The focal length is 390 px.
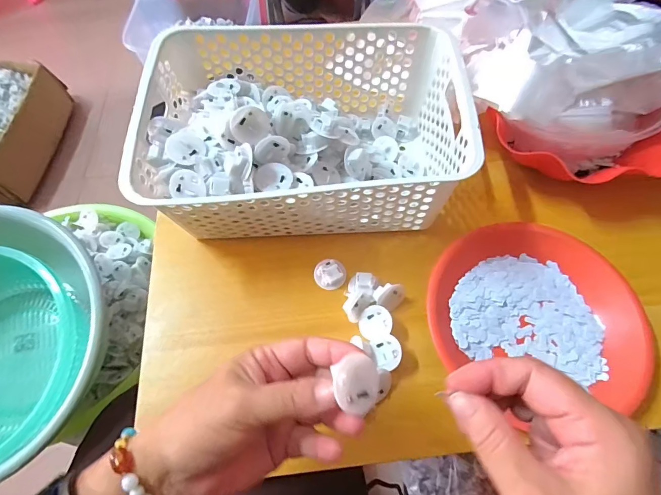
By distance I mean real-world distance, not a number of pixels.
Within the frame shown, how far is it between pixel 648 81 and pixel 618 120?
0.159 feet

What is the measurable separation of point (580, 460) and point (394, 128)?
0.385 meters

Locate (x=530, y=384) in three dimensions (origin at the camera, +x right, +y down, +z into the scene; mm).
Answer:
(99, 68, 190)

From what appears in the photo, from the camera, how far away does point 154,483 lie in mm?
210

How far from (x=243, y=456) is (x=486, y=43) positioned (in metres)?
0.456

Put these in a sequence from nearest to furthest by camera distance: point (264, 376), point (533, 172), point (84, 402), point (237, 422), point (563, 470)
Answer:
point (563, 470) < point (237, 422) < point (264, 376) < point (533, 172) < point (84, 402)

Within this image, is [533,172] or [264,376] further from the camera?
[533,172]

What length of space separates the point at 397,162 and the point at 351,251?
11.6 cm

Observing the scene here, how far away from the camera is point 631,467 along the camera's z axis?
0.523 feet

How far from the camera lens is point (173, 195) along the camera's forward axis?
1.083 feet

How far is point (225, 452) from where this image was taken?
0.690ft

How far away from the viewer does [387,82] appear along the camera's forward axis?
1.503ft

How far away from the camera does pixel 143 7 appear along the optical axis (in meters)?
1.262

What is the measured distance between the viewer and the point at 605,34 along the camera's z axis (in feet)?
1.261

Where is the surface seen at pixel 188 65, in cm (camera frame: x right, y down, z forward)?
(-15.7, -20.2, 42.6)

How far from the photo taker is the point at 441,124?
41.9cm

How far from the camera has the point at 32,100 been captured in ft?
3.779

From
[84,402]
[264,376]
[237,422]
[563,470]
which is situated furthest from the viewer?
[84,402]

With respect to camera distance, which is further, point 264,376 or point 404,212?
point 404,212

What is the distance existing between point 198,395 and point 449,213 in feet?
1.050

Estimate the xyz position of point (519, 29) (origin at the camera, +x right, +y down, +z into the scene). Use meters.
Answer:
(0.195, -0.225, 0.396)

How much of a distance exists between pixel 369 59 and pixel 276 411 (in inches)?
15.05
